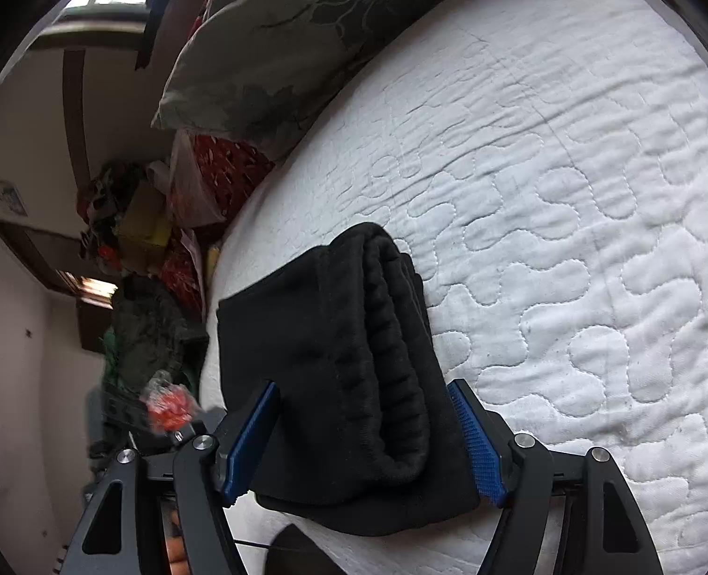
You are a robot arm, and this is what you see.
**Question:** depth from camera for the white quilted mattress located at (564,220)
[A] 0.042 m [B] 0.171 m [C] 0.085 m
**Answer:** [C] 0.085 m

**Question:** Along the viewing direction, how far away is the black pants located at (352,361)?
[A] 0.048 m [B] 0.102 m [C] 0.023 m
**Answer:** [B] 0.102 m

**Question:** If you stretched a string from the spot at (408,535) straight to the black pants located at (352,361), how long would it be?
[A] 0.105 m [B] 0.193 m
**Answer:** [A] 0.105 m

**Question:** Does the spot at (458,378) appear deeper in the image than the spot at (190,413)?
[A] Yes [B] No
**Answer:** [B] No

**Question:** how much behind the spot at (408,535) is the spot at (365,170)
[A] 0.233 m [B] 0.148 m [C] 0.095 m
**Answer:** [C] 0.095 m

